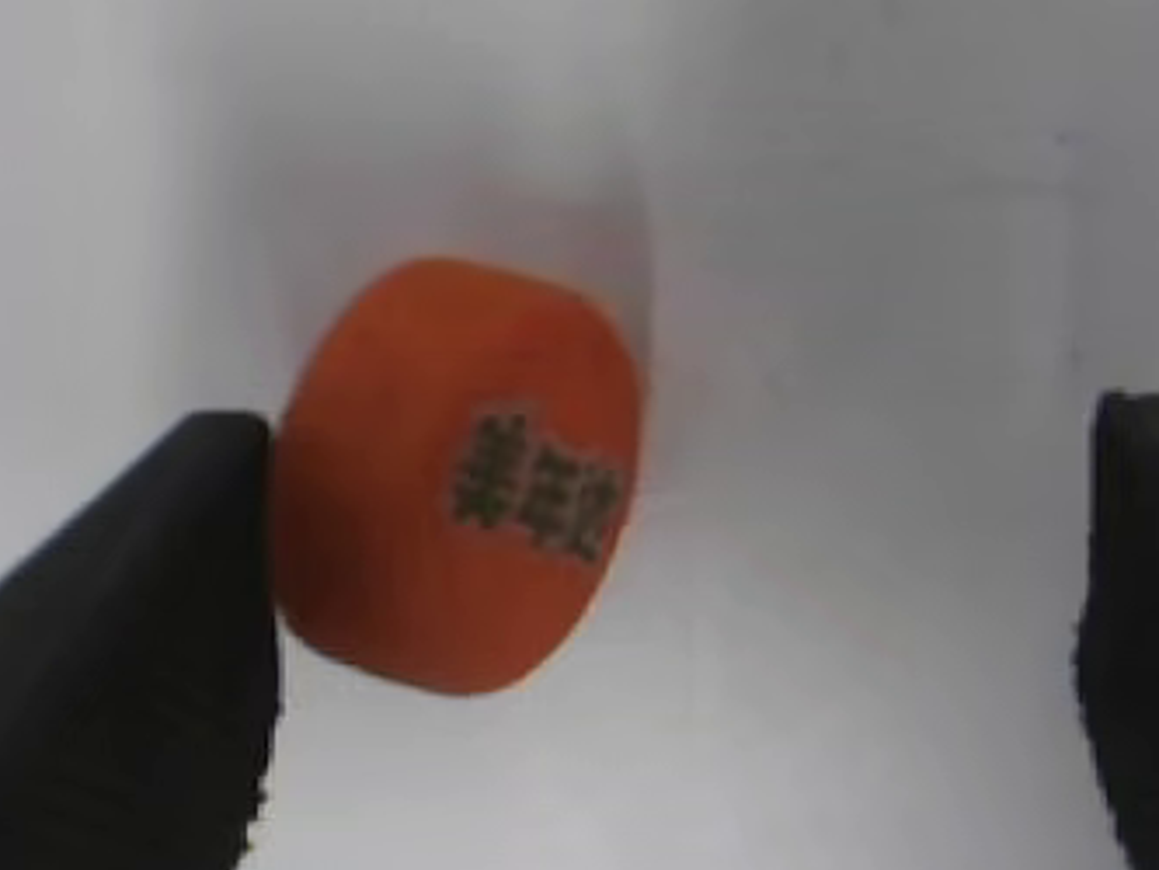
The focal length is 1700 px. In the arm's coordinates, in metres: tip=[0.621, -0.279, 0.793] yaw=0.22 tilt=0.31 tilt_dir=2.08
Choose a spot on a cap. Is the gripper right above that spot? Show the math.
Cap: at (457, 475)
Where the gripper would land: (697, 482)
Error right in the image ≈ -0.014 m
Error up in the image ≈ 0.007 m
Image right, in the arm's axes = (cos(yaw), sin(yaw)) = (cos(0.22), sin(0.22)) = (0.976, 0.218)
Image up, in the arm's axes = (-sin(yaw), cos(yaw)) = (-0.218, 0.976)
Move = error right · image right + error up · image up = -0.014 · (0.976, 0.218) + 0.007 · (-0.218, 0.976) = (-0.015, 0.004) m
Goal = tip + move = (0.621, -0.279) + (-0.015, 0.004) = (0.606, -0.275) m
Length of the move = √((-0.015)² + 0.004²) = 0.016 m
Lined up (within 0.02 m)? 0.016 < 0.02, so yes
